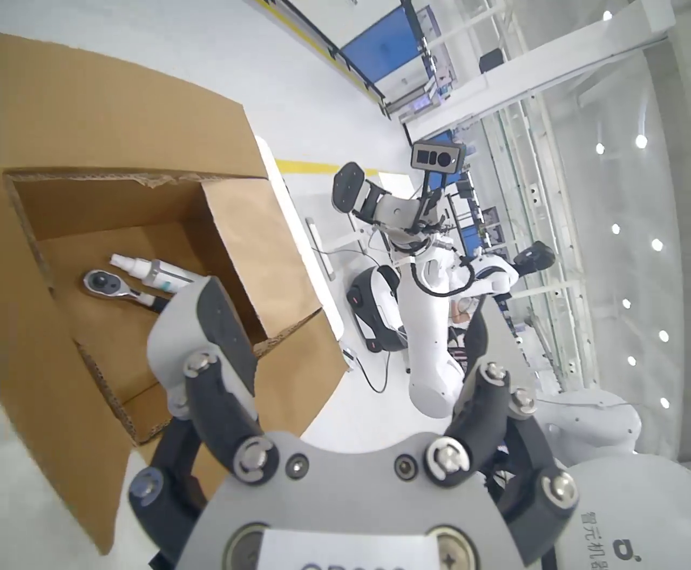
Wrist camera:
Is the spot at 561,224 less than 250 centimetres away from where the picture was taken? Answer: No.
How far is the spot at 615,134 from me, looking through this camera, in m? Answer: Depth: 4.743 metres.
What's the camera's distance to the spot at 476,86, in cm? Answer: About 498.4 centimetres from the camera.
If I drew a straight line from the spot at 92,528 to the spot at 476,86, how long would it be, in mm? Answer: They're about 6916 millimetres apart.
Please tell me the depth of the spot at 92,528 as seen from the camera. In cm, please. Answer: The spot at 92,528 sits about 15.6 centimetres away.
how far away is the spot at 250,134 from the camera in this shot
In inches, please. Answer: The spot at 250,134 sits about 15.7 inches away.
